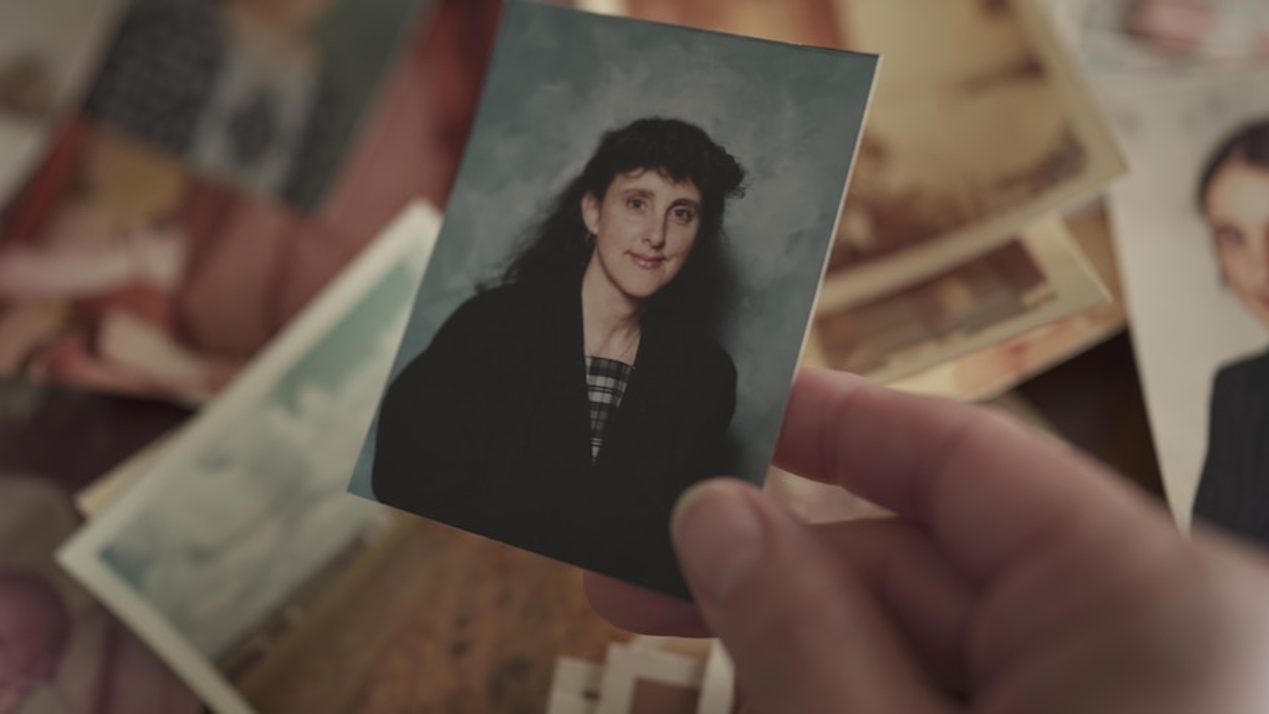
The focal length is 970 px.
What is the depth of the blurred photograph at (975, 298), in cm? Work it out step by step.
Endpoints: (811, 361), (1086, 256)
Real size ≈ 6.4 cm
Apparent size = √((1086 − 811)² + (361 − 256)²) = 294 px
Distance from the camera = focal length × real size / apparent size = 970 × 6.4 / 294 = 21.1 cm
